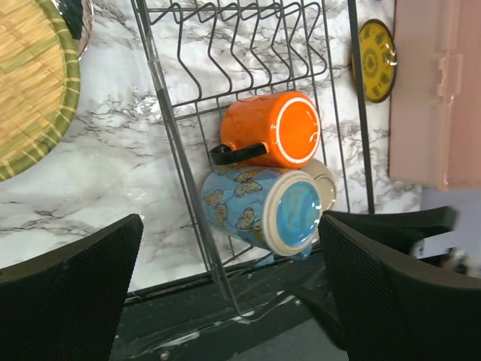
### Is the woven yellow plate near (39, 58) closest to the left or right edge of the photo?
left

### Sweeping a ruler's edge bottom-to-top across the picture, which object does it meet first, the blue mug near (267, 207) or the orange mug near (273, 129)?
the blue mug

